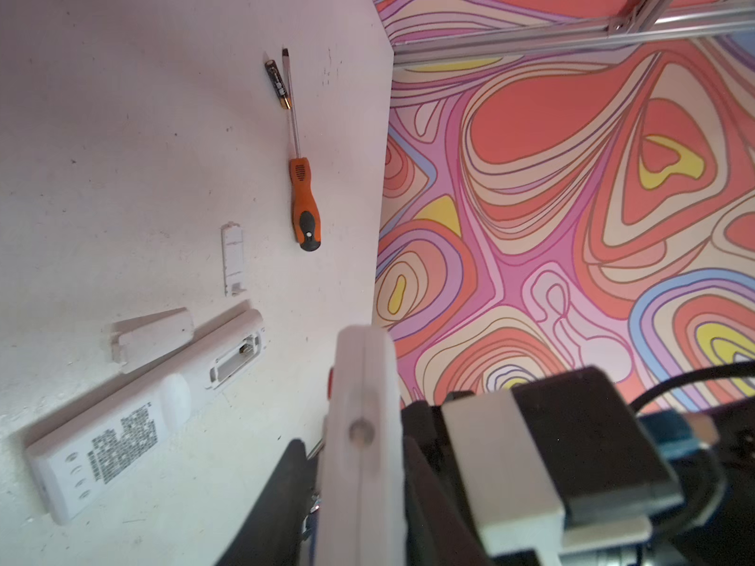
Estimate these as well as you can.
Distance from the fingertips to the orange-and-black screwdriver at column 305, row 206: 12.1in.
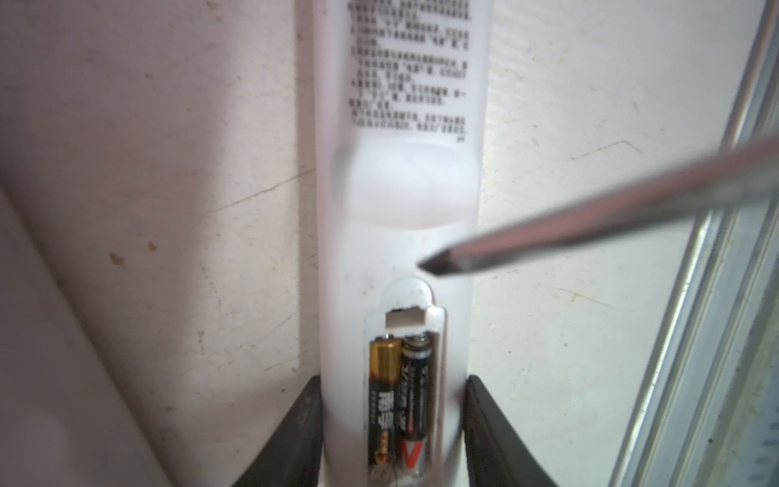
Distance from the fingertips to the batteries at column 401, row 401: 0.6in.
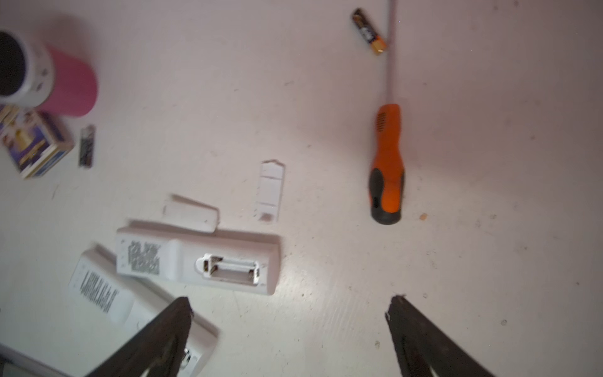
Distance from the fingertips to the emptied remote at column 182, row 258: 6.6in.
